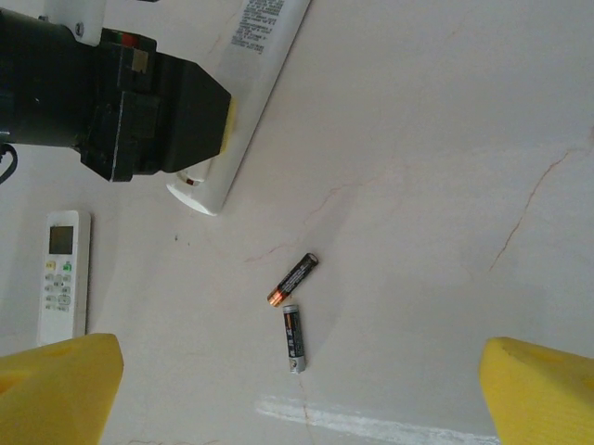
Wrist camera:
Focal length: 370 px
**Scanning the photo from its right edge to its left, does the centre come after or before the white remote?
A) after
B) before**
B

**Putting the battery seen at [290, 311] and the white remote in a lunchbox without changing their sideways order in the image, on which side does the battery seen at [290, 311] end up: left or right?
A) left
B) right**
B

